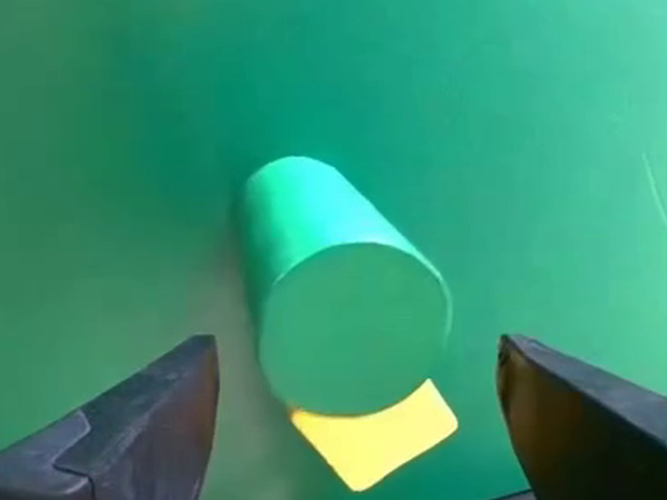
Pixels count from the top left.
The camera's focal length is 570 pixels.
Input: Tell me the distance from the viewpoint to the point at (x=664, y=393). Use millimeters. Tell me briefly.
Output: Close to 190 millimeters.
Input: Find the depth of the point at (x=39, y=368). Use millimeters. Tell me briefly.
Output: Roughly 142 millimeters from the viewpoint.
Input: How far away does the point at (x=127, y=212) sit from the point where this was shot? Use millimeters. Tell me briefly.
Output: Roughly 134 millimeters from the viewpoint.
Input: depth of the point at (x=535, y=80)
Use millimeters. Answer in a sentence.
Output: The depth is 146 millimeters.
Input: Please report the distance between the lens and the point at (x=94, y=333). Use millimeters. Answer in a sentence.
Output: I'd estimate 142 millimeters.
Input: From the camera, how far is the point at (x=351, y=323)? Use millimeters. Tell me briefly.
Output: Somewhere near 88 millimeters.
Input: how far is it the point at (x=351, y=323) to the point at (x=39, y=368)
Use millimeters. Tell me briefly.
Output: Approximately 97 millimeters.
